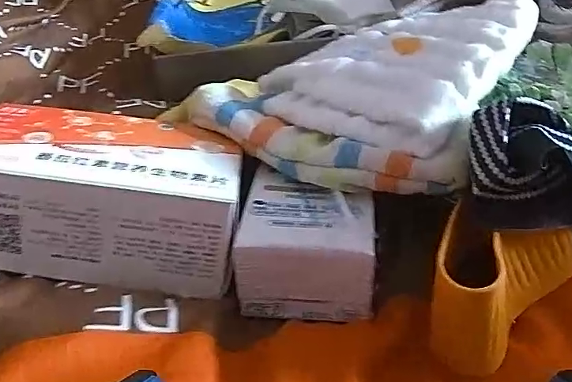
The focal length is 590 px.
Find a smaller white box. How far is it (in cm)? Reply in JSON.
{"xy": [303, 254], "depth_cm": 21.9}
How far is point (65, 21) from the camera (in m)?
0.48
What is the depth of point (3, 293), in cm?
19.7
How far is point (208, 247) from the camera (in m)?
0.22
